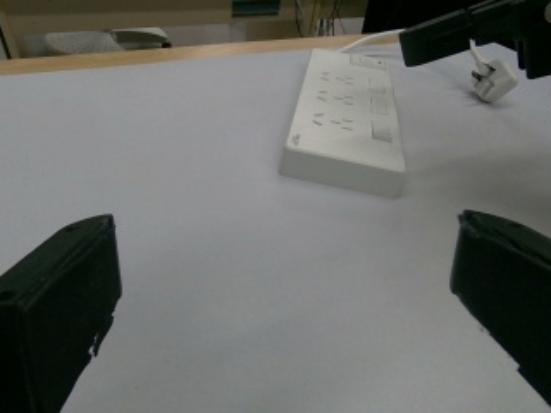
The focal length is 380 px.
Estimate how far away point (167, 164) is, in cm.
27.7
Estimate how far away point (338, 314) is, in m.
0.194
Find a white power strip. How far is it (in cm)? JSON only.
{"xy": [343, 150], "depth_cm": 26.8}
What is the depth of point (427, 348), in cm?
18.5
